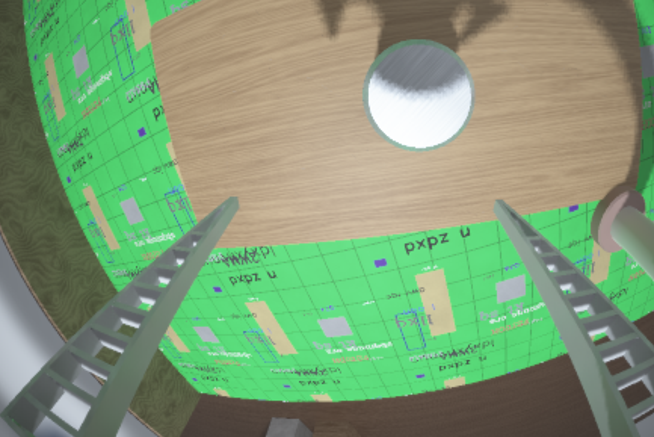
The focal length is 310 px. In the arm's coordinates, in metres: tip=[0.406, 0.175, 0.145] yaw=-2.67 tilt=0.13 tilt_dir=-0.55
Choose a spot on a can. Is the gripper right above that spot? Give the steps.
Can: at (419, 96)
Going straight down, the gripper lands at: (380, 124)
Error right in the picture ≈ 0.027 m
Error up in the picture ≈ 0.038 m
Picture right, in the arm's axes = (cos(yaw), sin(yaw)) = (cos(-2.67), sin(-2.67)) = (-0.891, -0.454)
Picture up, in the arm's axes = (-sin(yaw), cos(yaw)) = (0.454, -0.891)
Move = error right × picture right + error up × picture up = 0.027 × (-0.891, -0.454) + 0.038 × (0.454, -0.891) = (-0.007, -0.046) m
Goal = tip + move = (0.406, 0.175) + (-0.007, -0.046) = (0.399, 0.129) m
Distance to move = √((-0.007)² + (-0.046)²) = 0.047 m
Lined up (within 0.02 m)? 0.047 ≥ 0.02, so no
